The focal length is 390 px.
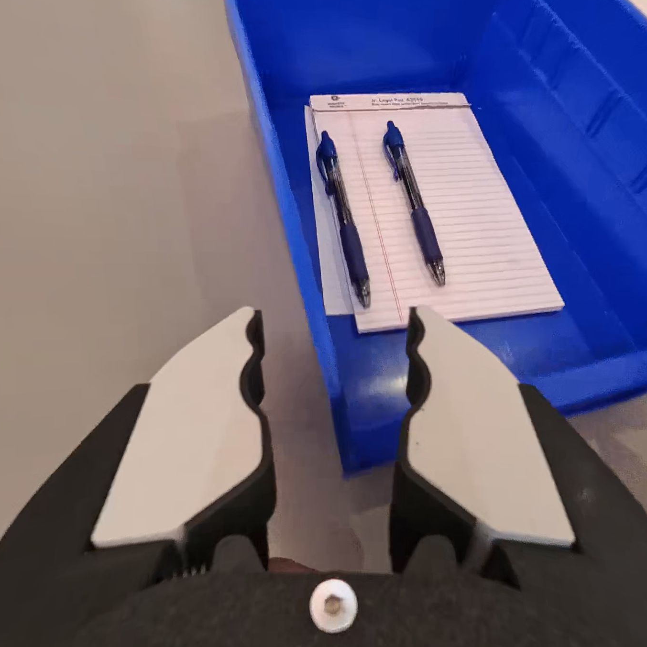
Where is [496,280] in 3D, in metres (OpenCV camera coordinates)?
(0.111, -0.026, 0.240)

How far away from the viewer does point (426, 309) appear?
0.393ft

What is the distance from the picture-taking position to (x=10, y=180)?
10.40 inches

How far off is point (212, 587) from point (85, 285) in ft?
0.734

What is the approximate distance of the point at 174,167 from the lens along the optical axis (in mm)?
277

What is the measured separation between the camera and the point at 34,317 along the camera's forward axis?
0.219 meters

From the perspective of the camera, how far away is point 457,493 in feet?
0.212

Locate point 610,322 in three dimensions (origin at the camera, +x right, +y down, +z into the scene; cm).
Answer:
(17.6, 0.0, 22.7)

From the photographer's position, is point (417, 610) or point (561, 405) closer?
point (417, 610)

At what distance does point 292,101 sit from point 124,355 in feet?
0.755

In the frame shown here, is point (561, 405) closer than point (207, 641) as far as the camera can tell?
No

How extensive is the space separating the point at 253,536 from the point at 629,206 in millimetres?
265

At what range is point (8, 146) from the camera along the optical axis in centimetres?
27.8

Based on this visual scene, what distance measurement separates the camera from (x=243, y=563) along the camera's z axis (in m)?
0.056

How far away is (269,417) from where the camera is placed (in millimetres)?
198

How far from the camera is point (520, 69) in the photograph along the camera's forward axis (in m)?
0.274

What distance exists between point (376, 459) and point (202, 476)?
86mm

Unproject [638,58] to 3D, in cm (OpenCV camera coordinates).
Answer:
(16.6, -13.8, 20.1)

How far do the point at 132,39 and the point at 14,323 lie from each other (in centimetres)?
26.8

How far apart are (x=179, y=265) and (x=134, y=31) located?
0.250m
